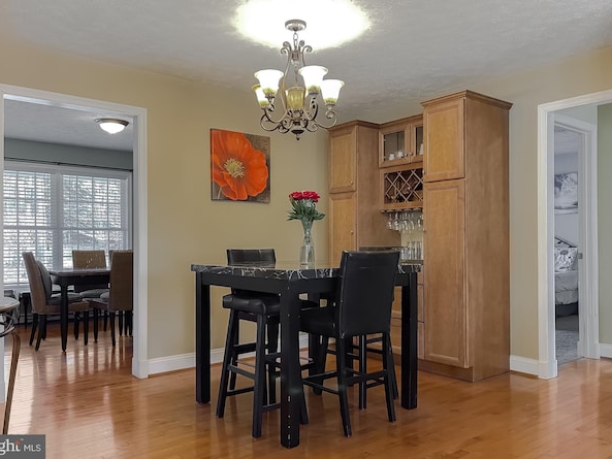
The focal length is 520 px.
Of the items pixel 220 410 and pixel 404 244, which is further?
pixel 404 244

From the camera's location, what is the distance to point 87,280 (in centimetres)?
544

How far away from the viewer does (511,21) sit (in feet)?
10.7

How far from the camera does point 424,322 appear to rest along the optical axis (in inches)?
168

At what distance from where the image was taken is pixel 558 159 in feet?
27.4

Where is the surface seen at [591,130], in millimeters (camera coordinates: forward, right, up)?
(4773, 2597, 900)

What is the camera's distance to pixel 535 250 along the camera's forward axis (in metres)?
4.16

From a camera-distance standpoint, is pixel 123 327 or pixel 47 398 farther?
pixel 123 327

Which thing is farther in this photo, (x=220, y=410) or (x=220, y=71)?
(x=220, y=71)

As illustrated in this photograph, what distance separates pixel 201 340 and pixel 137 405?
576mm

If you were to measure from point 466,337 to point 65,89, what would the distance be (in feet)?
11.5

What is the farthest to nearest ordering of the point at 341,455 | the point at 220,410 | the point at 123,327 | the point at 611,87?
the point at 123,327, the point at 611,87, the point at 220,410, the point at 341,455

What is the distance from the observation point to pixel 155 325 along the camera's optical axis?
13.8 feet

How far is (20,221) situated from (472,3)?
612 centimetres

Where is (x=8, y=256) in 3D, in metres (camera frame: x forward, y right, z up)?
(6.72, -3.84, -0.35)

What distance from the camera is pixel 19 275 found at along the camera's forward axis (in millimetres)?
6702

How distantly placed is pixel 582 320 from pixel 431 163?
6.86ft

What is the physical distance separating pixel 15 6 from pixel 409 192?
3.39 metres

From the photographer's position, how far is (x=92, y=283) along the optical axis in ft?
18.1

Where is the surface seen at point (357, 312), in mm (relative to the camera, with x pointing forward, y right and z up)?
(2852, 281, -450)

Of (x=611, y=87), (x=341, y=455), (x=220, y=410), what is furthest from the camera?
(x=611, y=87)

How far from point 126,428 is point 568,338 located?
15.4 ft

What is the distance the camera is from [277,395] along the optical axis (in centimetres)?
358
